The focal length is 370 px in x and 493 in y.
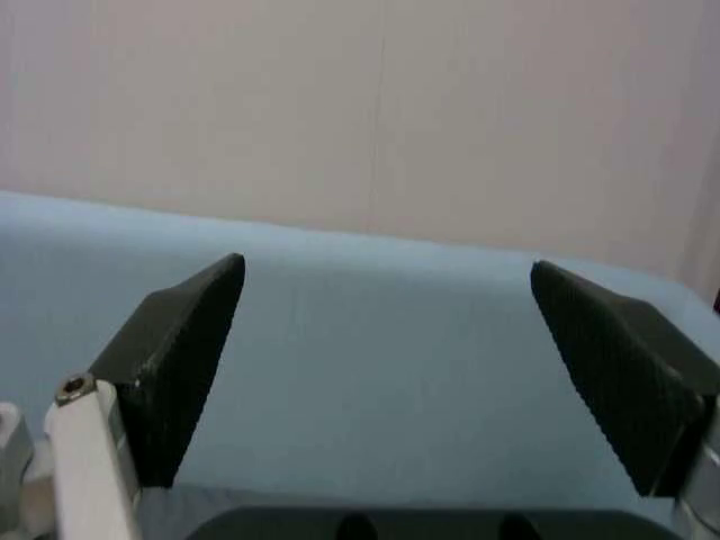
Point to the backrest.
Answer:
[383,372]

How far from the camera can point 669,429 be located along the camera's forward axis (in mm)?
74

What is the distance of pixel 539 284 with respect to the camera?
0.387ft
